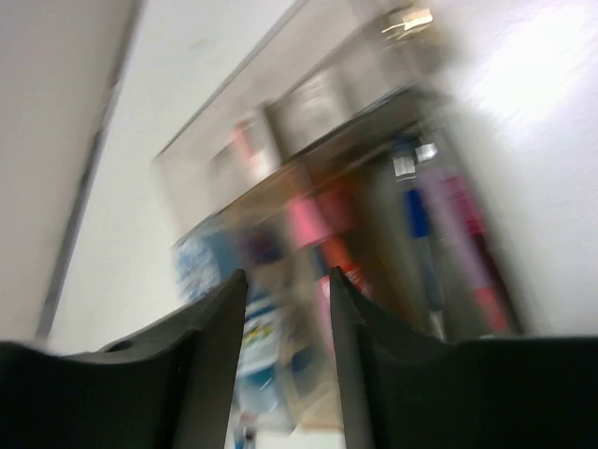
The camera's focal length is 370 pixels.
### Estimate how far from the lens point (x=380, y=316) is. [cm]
9.2 cm

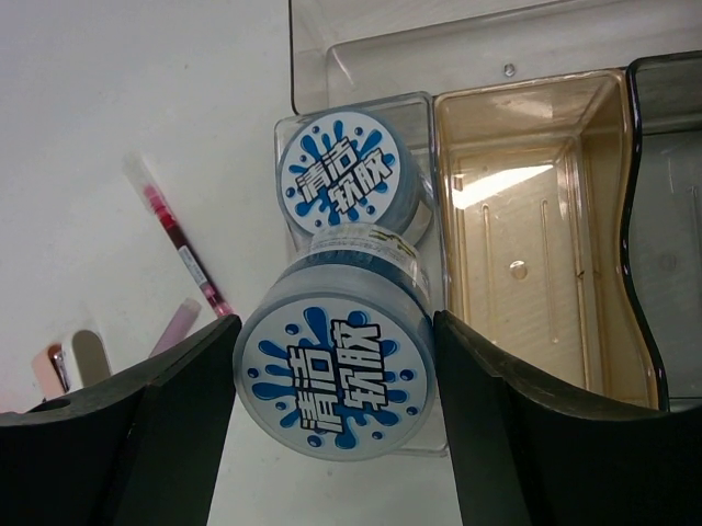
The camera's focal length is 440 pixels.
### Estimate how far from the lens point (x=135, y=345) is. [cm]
30.1 cm

